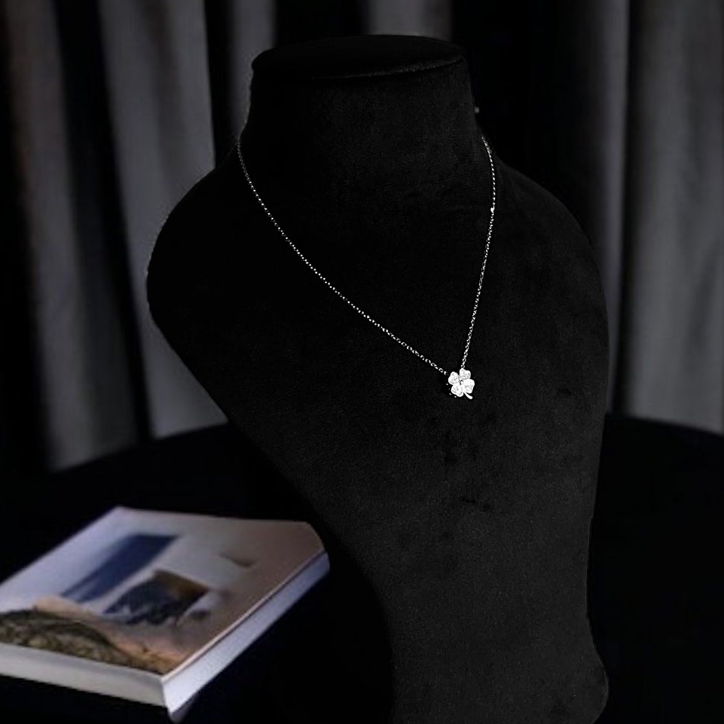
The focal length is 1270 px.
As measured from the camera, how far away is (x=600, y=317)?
26.9 inches

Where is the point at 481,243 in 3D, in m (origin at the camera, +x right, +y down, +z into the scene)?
(0.06, -0.06, 0.66)

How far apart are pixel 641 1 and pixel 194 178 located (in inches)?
17.7

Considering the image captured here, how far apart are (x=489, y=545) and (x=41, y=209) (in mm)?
752

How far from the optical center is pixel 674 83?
3.94 ft

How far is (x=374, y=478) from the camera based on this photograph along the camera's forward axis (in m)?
0.60

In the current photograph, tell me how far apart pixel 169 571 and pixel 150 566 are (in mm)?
17

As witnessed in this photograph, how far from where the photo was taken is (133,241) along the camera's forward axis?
123 cm

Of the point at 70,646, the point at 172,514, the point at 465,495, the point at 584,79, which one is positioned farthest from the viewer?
the point at 584,79

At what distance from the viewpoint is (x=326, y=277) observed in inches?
25.0

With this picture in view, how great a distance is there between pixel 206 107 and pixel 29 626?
59cm

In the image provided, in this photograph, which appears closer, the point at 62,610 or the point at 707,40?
the point at 62,610

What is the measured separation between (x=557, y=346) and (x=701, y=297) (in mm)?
665

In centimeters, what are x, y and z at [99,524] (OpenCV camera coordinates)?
(-19, 12, 89)

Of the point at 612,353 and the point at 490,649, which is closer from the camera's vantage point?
the point at 490,649

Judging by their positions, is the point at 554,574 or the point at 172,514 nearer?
the point at 554,574

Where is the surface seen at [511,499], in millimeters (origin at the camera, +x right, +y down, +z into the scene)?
(74, 68, 623)

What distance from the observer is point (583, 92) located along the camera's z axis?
3.82 ft

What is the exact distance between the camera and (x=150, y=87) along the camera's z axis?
1.21 metres

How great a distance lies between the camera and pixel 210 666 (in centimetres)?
74

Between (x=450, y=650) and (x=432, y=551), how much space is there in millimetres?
57

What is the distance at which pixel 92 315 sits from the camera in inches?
52.5

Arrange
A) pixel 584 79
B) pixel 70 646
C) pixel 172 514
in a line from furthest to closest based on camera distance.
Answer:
1. pixel 584 79
2. pixel 172 514
3. pixel 70 646
